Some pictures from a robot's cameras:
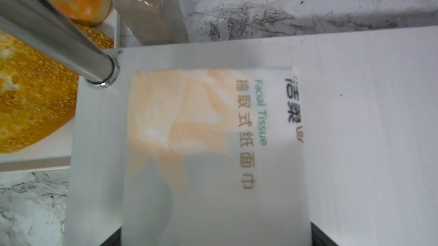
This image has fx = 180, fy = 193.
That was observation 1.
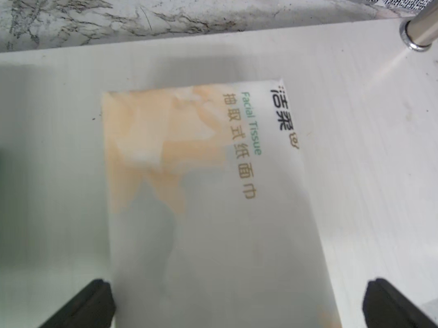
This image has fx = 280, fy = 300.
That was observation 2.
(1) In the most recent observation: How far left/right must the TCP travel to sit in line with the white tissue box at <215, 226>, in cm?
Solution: left 0.7
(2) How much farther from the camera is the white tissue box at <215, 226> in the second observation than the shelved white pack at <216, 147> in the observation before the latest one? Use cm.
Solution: 3.3
